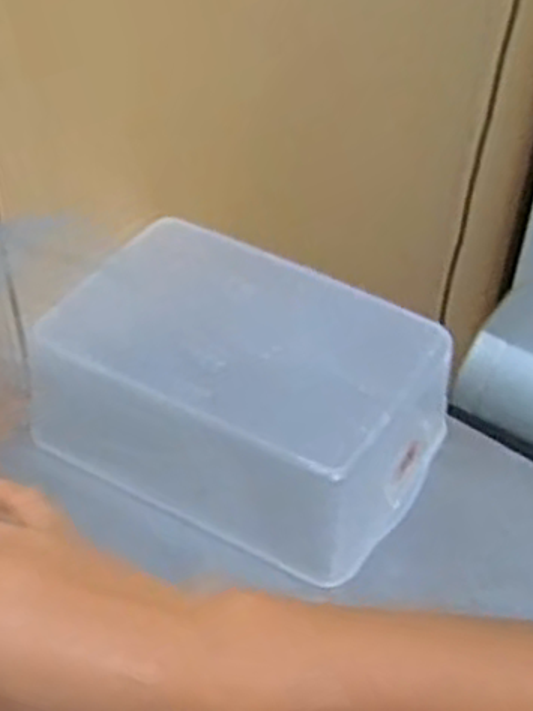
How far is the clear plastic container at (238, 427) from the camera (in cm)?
80.3
